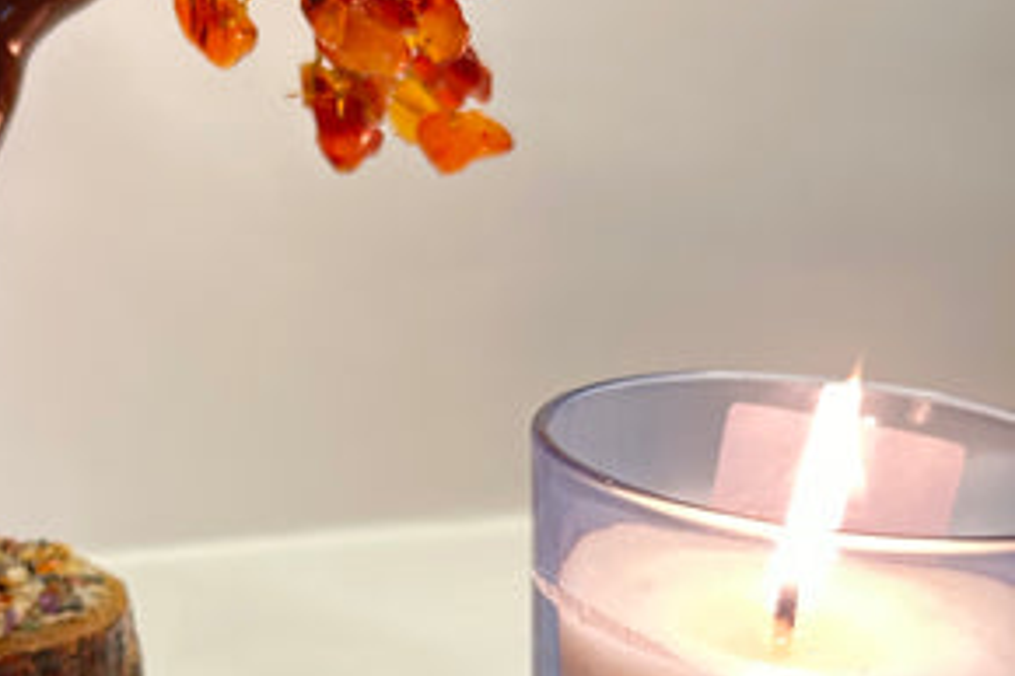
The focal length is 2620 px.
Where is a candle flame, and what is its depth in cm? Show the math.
Location: (817, 506)
Endpoints: (778, 642), (855, 373)
Apparent size = sqrt((855 - 778)**2 + (642 - 373)**2) = 280 px
True size ~ 3.5 cm
Distance = focal length * true size / apparent size = 2620 * 3.5 / 280 = 32.8 cm
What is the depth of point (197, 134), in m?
0.491
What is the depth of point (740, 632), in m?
0.318
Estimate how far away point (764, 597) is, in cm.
32.0
